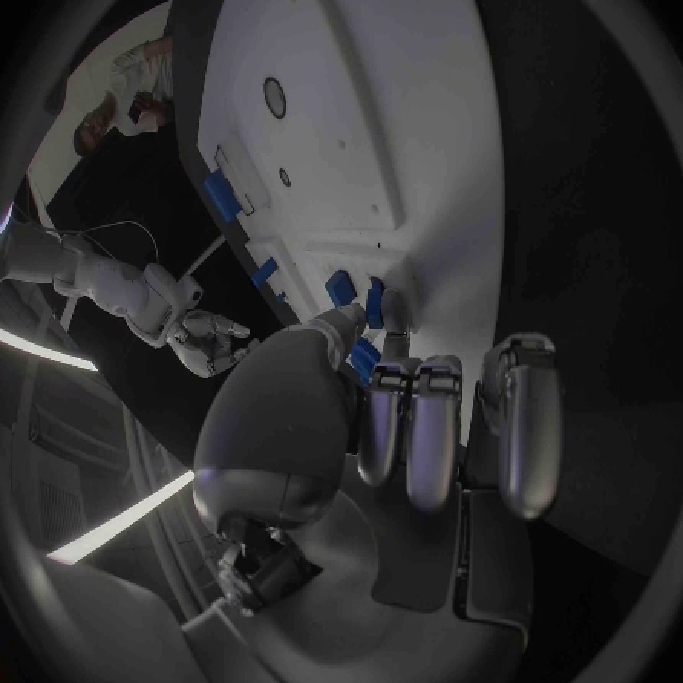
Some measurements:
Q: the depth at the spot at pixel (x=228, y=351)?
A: It's about 38.4cm away.
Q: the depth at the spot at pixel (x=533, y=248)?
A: It's about 6.4cm away.
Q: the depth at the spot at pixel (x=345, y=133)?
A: It's about 8.2cm away.
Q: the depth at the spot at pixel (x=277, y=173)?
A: It's about 14.2cm away.
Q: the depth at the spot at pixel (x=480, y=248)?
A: It's about 8.2cm away.
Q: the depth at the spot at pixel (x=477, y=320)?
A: It's about 10.9cm away.
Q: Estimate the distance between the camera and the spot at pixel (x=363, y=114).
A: 7.0cm, roughly.
